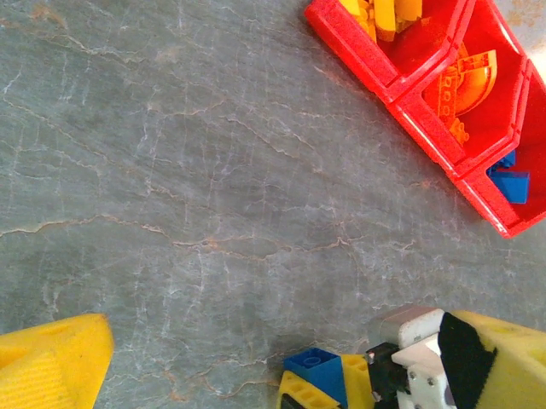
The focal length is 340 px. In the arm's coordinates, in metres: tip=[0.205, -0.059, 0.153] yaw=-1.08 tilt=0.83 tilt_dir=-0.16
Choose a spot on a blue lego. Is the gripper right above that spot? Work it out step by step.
Blue lego: at (513, 183)
Spot straight below the gripper: (150, 293)
Offset right in the image: about 0.398 m
Offset up in the image: about 0.109 m
Image right, in the arm's axes = (cos(yaw), sin(yaw)) = (cos(-1.08), sin(-1.08)) = (0.471, -0.882)
Image up, in the arm's axes = (-sin(yaw), cos(yaw)) = (0.882, 0.471)
Move = offset right * image right + offset up * image up = 0.398 * (0.471, -0.882) + 0.109 * (0.882, 0.471) = (0.284, -0.300) m
Target = tip + move = (0.205, -0.059) + (0.284, -0.300) = (0.489, -0.359) m
Distance to move = sqrt(0.284^2 + (-0.300)^2) = 0.413 m
Lined up (within 0.02 m)? 0.413 >= 0.02, so no
